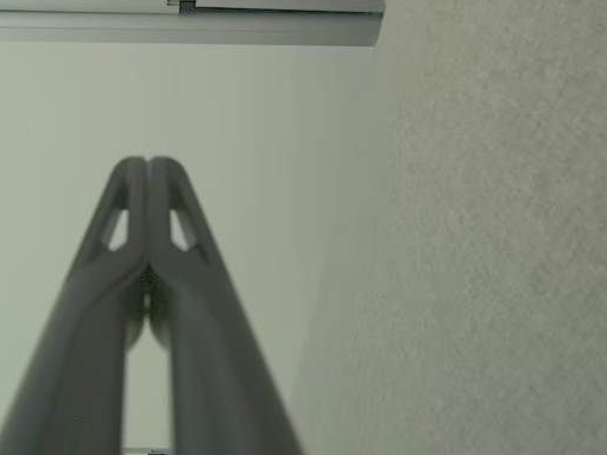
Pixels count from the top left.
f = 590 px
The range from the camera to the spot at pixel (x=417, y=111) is 0.34 m.
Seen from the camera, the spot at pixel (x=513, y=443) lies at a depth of 0.26 m.
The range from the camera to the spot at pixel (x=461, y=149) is 0.29 m.
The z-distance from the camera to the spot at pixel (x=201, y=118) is 0.78 m.
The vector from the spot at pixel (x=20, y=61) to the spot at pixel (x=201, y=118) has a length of 0.25 m.
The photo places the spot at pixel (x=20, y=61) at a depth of 0.67 m.
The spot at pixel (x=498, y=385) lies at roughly 0.27 m from the camera.
